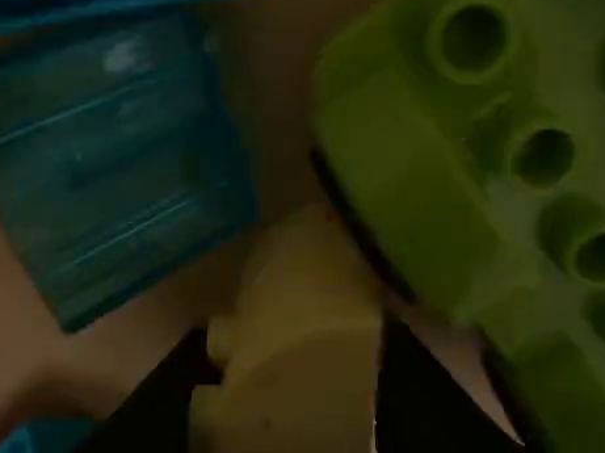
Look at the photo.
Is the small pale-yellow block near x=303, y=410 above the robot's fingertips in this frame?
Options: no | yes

no

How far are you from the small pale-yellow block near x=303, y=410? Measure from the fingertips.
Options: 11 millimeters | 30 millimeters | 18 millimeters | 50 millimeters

30 millimeters

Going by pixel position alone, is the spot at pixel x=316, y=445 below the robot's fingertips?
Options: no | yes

yes

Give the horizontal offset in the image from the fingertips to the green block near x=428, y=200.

Right by 14 millimeters

